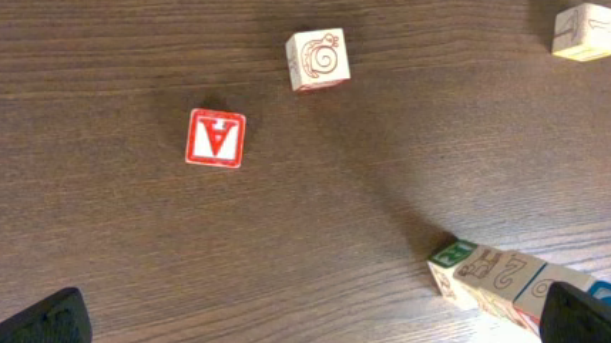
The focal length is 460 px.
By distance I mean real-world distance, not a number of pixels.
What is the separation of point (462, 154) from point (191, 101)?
18.8 centimetres

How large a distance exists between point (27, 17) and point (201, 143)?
0.127 metres

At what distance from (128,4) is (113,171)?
0.101 m

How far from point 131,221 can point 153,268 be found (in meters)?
0.031

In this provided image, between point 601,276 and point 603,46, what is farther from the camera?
point 601,276

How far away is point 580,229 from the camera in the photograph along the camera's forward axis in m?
0.348

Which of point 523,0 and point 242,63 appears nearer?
point 242,63

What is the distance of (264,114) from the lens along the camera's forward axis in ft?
0.968

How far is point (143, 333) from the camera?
11.13 inches

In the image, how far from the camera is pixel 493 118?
330 mm

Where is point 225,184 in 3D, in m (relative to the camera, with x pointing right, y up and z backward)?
(-0.050, -0.008, -0.291)

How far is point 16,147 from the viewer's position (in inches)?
10.47

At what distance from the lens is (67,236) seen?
27.3 centimetres

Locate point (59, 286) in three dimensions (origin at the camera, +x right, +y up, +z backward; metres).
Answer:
(-0.142, -0.066, -0.272)

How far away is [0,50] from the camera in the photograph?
263mm

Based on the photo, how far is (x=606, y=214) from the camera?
0.353 m

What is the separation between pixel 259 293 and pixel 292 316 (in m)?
0.026

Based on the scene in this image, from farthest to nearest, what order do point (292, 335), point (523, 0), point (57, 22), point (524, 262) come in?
point (523, 0), point (292, 335), point (57, 22), point (524, 262)

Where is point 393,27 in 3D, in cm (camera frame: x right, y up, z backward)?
(6.1, 9.9, -31.2)

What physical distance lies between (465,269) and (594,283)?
9.0cm

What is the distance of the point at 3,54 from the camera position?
0.263m

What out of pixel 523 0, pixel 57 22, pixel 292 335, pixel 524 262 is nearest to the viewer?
pixel 524 262
